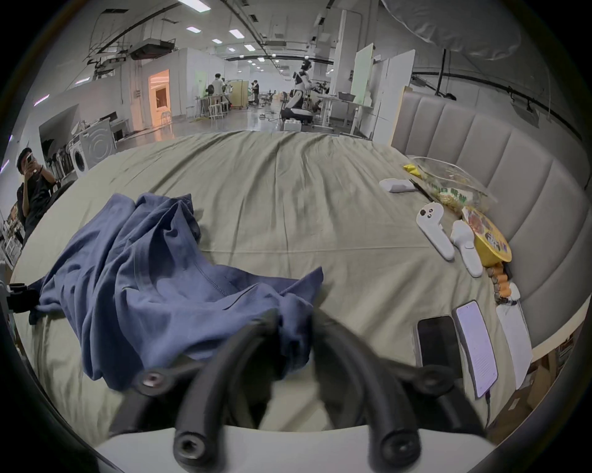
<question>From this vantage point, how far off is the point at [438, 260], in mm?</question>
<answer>250 mm</answer>
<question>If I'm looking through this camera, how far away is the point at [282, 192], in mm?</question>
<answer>345 mm</answer>
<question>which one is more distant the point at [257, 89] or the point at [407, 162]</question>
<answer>the point at [257, 89]</answer>
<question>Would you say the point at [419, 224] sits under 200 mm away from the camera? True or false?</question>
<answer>false</answer>
